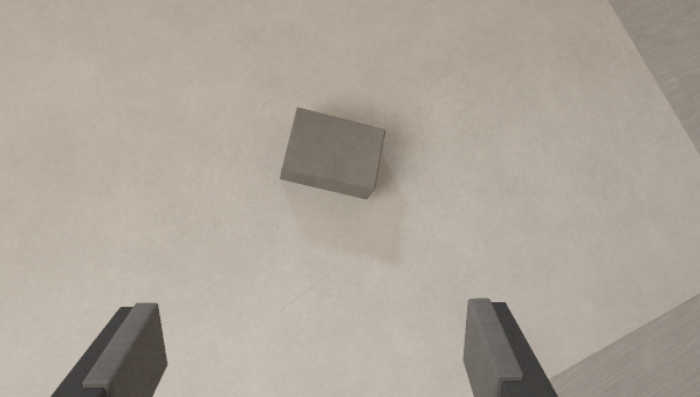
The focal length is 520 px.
I want the one farther from the camera, point (189, 385) or point (122, 1). Tell me briefly.
point (122, 1)
Camera distance of point (642, 210)? Tell me briefly.
Estimated at 41.1 centimeters.
What is the depth value of the block at (333, 153)? Tell me briefly.
34.8 centimeters or so.
